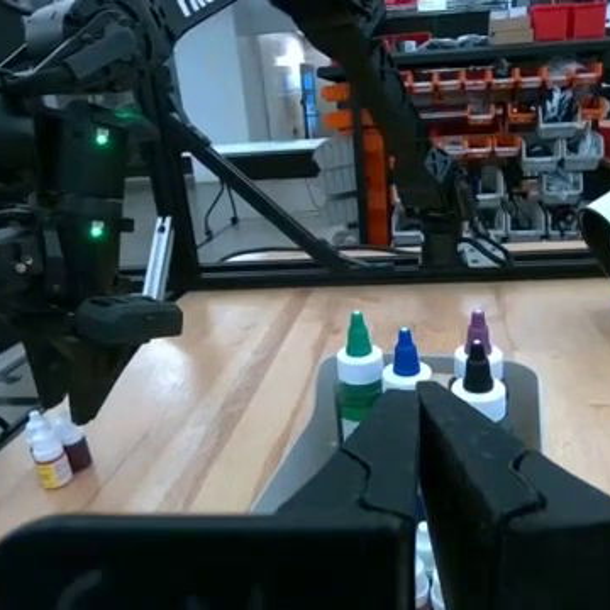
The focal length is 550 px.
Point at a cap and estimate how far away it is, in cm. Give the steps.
Pixel: (478, 366)
Opposite edges: (478, 341), (478, 392)
Size in the image = 392 - 341 = 51 px
Physical size ≈ 2.5 cm
Depth = focal length * physical size / size in the image = 550 * 2.5 / 51 = 27.0 cm
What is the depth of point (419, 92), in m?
2.186
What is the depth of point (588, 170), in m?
2.124
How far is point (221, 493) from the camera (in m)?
0.365
